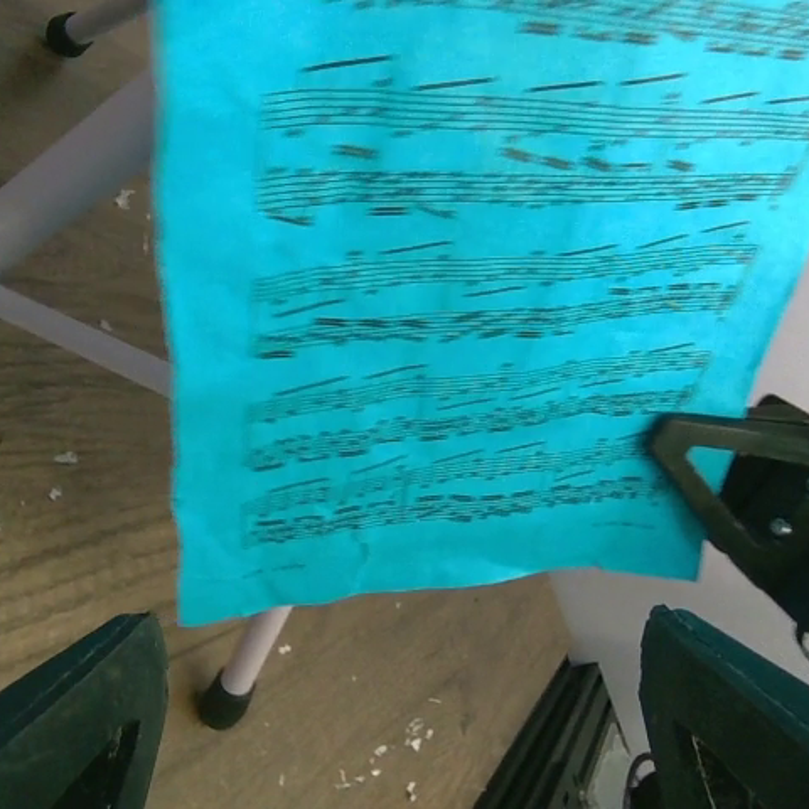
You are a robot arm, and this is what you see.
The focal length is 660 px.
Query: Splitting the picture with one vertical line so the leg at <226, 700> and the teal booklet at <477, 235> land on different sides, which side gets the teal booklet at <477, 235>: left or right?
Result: Right
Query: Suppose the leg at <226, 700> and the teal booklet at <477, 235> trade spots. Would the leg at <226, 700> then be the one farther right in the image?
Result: Yes
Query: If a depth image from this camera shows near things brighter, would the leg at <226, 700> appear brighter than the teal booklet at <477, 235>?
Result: No
